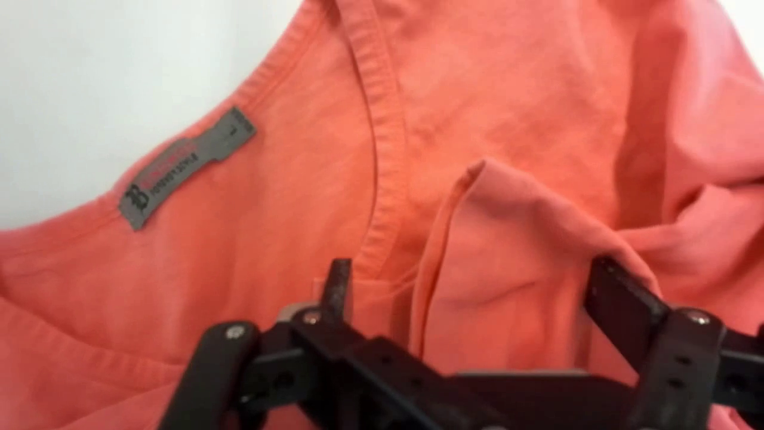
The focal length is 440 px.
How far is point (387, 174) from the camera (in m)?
0.174
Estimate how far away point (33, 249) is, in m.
0.176
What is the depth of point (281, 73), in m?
0.171
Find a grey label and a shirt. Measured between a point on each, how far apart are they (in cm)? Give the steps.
Grey label: at (188, 170), depth ≈ 17.2 cm
Shirt: at (507, 89), depth ≈ 17.0 cm
Difference in the image plane ≈ 12.8 cm
Depth difference = 17.2 − 17.0 = 0.2 cm
Total distance = √(difference in the image plane² + depth difference²) = √(12.8² + 0.2²) = 12.8 cm
